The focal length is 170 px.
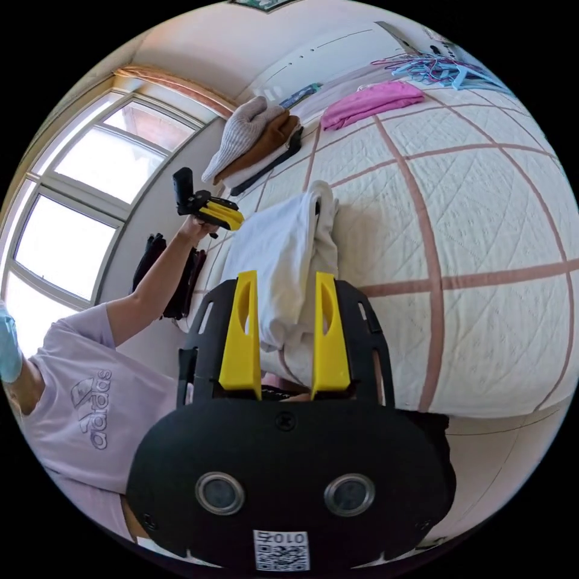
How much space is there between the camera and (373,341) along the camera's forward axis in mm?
73

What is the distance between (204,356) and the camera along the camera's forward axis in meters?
0.067

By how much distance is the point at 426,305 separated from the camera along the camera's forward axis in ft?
0.392

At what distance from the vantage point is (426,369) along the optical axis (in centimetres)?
10.5

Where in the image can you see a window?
[90, 199]

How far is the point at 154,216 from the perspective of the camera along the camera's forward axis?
86.8cm

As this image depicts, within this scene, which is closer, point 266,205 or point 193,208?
point 193,208

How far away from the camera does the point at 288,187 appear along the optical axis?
35.8 cm

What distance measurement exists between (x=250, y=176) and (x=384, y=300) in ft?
2.085

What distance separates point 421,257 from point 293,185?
0.330 metres

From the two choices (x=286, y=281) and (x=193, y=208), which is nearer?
(x=286, y=281)

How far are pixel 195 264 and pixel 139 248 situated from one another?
63.1cm

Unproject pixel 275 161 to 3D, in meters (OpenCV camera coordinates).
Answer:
(-0.043, -0.446, 0.452)

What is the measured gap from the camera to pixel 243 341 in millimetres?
73

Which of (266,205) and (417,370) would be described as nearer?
(417,370)

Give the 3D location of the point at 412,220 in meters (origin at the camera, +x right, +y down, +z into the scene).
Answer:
(0.134, -0.082, 0.142)

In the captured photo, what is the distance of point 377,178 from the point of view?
186 millimetres

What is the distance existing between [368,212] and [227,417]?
235 mm
